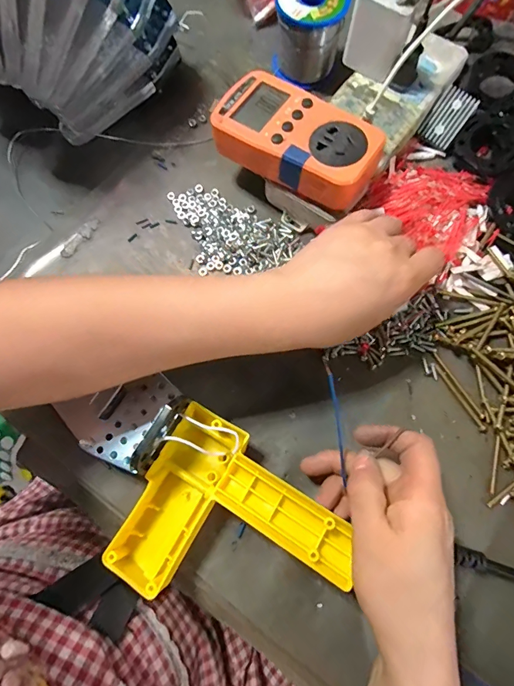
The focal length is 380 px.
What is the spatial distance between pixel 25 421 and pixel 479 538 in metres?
0.338

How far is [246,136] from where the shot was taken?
28.8 cm

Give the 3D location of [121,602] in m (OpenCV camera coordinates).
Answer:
(-0.099, 0.190, 0.279)

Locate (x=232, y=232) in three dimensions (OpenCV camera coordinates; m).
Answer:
(-0.021, -0.096, 0.329)

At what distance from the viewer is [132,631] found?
27.3 centimetres

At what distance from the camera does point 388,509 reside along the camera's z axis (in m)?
0.216

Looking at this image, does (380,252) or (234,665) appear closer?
(380,252)

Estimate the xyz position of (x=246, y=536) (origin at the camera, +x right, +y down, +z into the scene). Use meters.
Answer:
(-0.007, 0.135, 0.266)

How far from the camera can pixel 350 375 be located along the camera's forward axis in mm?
296

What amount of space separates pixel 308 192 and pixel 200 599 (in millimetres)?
303

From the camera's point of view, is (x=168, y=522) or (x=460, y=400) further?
(x=460, y=400)

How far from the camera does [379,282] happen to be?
228 millimetres

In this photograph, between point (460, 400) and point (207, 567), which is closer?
point (207, 567)

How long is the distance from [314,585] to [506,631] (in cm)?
13.0

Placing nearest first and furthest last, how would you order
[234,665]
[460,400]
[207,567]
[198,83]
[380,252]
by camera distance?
1. [380,252]
2. [207,567]
3. [460,400]
4. [234,665]
5. [198,83]

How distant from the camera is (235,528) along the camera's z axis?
10.54 inches

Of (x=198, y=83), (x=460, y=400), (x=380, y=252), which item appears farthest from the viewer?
(x=198, y=83)

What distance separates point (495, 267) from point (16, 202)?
0.432 metres

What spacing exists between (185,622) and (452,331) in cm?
31.9

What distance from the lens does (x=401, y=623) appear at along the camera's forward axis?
0.610 feet

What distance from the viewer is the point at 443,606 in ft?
0.615

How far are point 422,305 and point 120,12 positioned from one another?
33.4 cm

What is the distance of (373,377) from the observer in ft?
0.973
